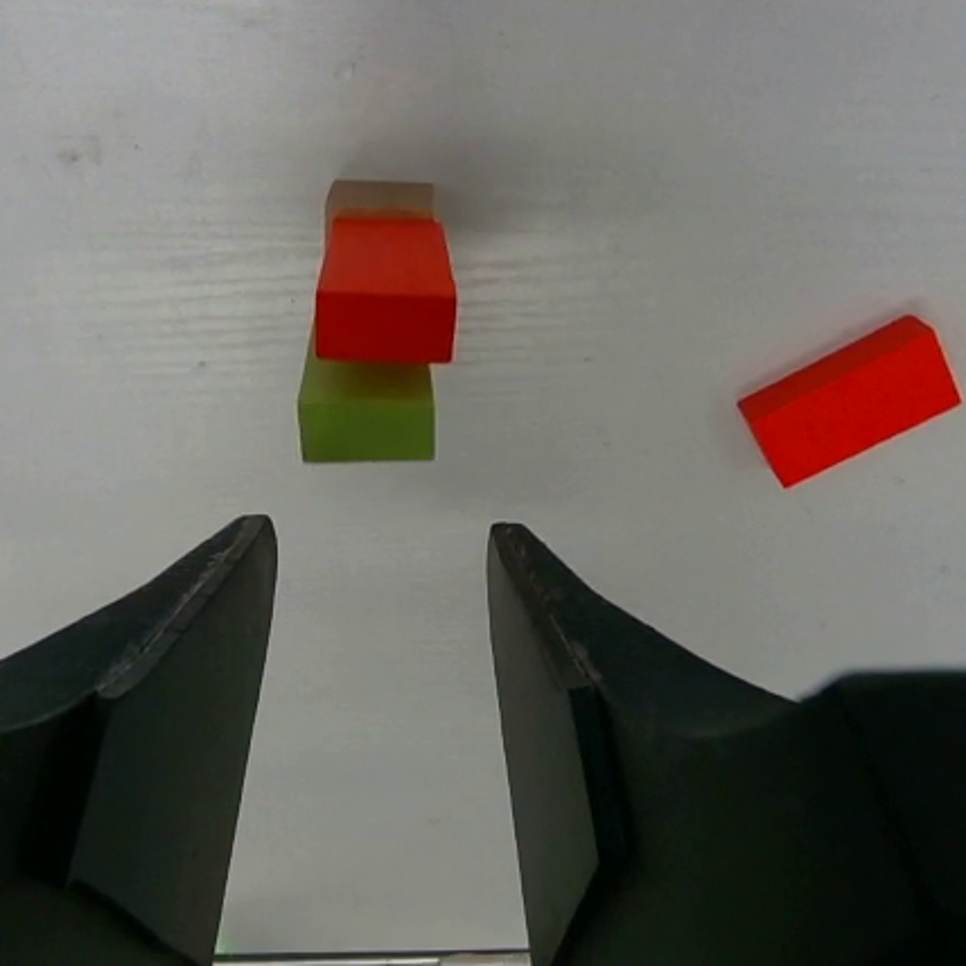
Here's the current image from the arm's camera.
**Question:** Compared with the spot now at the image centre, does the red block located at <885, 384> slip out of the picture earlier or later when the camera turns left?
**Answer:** Earlier

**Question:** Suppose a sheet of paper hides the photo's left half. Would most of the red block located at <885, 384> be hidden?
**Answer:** No

